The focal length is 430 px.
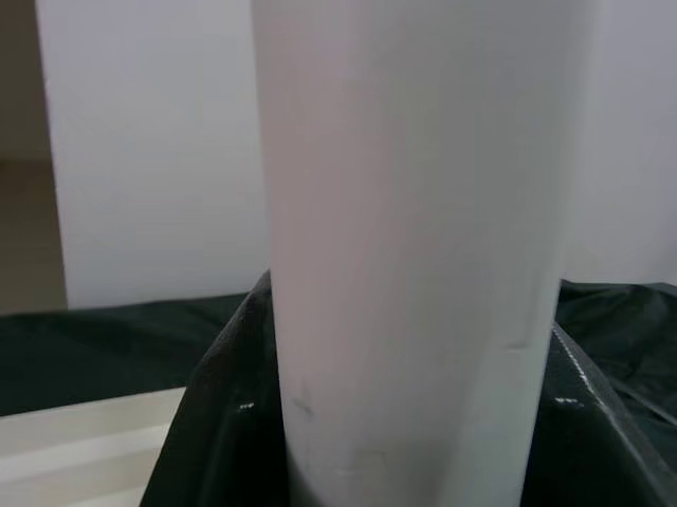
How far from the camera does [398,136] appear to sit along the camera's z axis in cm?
5.4

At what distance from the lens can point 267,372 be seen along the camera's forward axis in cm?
6.0

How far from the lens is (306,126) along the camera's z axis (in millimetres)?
58

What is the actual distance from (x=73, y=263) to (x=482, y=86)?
19.60 inches

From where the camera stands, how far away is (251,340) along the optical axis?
65mm

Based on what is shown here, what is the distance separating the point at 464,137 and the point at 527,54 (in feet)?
0.040

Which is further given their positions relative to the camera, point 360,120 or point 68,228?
point 68,228

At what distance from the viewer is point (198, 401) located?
57 mm

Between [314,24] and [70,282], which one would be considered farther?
[70,282]

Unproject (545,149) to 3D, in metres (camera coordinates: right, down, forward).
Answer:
(0.027, -0.013, 0.058)

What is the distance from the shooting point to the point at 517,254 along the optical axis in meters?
0.061

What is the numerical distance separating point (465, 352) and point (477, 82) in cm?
3.6

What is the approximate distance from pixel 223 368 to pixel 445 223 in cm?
3.7

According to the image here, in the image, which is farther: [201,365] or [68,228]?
[68,228]

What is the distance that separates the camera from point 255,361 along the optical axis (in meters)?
0.061

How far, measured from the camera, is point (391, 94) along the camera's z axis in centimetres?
5.2

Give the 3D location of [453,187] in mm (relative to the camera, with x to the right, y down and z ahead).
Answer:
(14, -8, 55)

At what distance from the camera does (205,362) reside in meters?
0.063

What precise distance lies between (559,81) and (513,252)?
23 mm

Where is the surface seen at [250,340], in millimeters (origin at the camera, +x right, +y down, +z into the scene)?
(-14, 14, 65)
